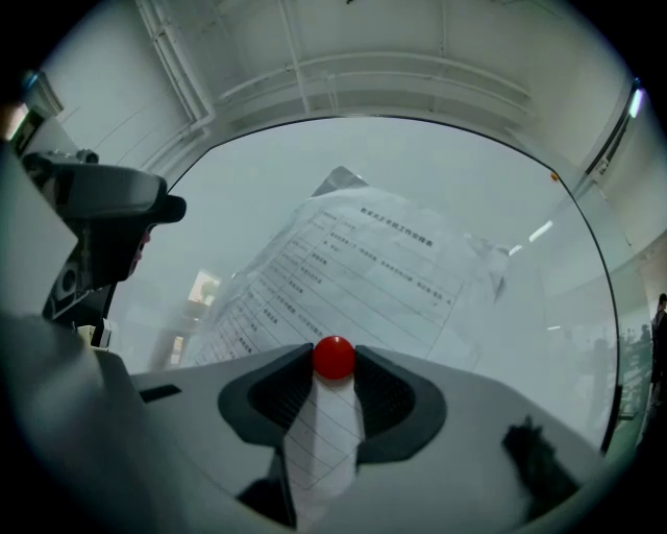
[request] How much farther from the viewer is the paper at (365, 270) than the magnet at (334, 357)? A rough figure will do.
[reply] Around 33 millimetres
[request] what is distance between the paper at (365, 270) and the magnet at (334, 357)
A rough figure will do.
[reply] Around 72 millimetres
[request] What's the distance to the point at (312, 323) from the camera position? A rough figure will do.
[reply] Around 120 millimetres
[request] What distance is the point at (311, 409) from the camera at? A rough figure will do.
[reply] Around 91 millimetres
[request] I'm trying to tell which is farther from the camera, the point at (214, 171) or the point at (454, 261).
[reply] The point at (214, 171)
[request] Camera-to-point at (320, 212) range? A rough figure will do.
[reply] Around 167 millimetres
